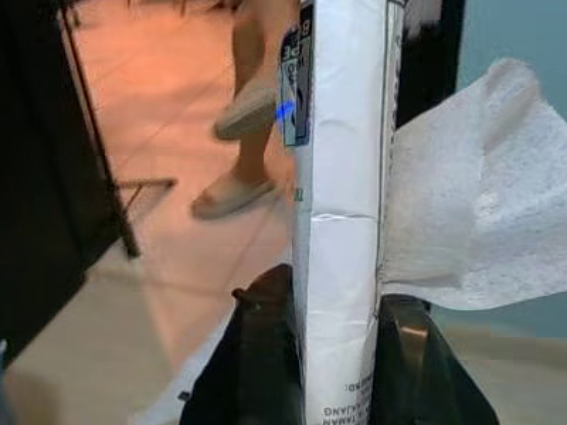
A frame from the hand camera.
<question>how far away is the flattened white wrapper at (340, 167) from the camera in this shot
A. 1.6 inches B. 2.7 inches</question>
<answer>B</answer>
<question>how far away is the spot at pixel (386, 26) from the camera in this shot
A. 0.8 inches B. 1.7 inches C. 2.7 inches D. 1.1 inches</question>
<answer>C</answer>
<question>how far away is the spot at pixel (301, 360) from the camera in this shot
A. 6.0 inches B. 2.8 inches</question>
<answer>B</answer>
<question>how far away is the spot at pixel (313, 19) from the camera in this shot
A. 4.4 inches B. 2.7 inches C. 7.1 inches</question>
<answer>B</answer>
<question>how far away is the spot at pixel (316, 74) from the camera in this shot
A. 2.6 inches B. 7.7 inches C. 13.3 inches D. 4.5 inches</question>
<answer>A</answer>
